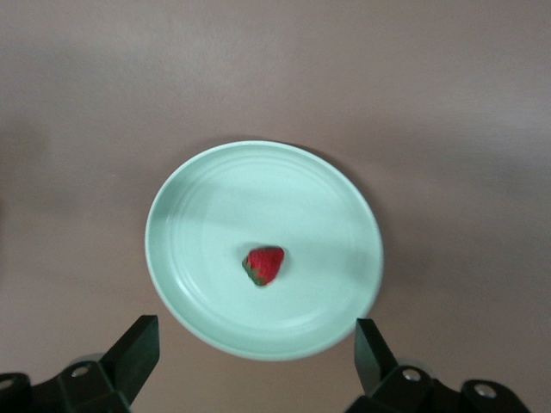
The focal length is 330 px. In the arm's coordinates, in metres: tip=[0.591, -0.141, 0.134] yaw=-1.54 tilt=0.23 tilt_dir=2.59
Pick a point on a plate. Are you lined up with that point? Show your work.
Plate: at (197, 224)
Where the gripper would land: (286, 238)
Error right in the picture ≈ -0.081 m
Error up in the picture ≈ 0.011 m
Picture right, in the arm's axes = (cos(yaw), sin(yaw)) = (cos(-1.54), sin(-1.54)) = (0.031, -1.000)
Picture up, in the arm's axes = (-sin(yaw), cos(yaw)) = (1.000, 0.031)
Move = error right × picture right + error up × picture up = -0.081 × (0.031, -1.000) + 0.011 × (1.000, 0.031) = (0.008, 0.081) m
New position = tip + move = (0.591, -0.141) + (0.008, 0.081) = (0.599, -0.060) m
Distance to move = √(0.008² + 0.081²) = 0.081 m
Lined up (within 0.02 m)? 0.081 ≥ 0.02, so no
